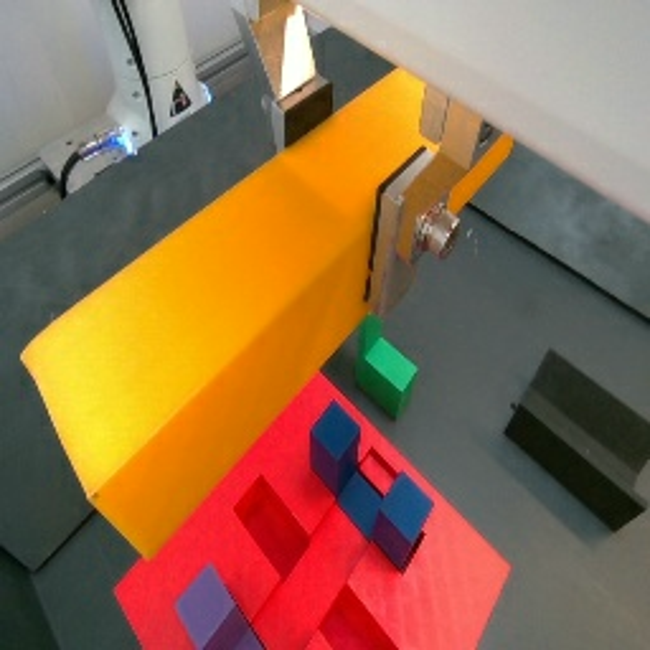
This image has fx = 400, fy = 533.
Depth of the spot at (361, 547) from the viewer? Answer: 34.1 centimetres, roughly.
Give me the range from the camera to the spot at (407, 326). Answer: Close to 50.9 centimetres.
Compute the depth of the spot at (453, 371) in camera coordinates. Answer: It's about 47.6 centimetres away.
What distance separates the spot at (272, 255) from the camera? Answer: About 12.2 centimetres from the camera.
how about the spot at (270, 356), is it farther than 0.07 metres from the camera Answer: yep
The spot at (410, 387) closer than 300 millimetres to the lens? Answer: nope
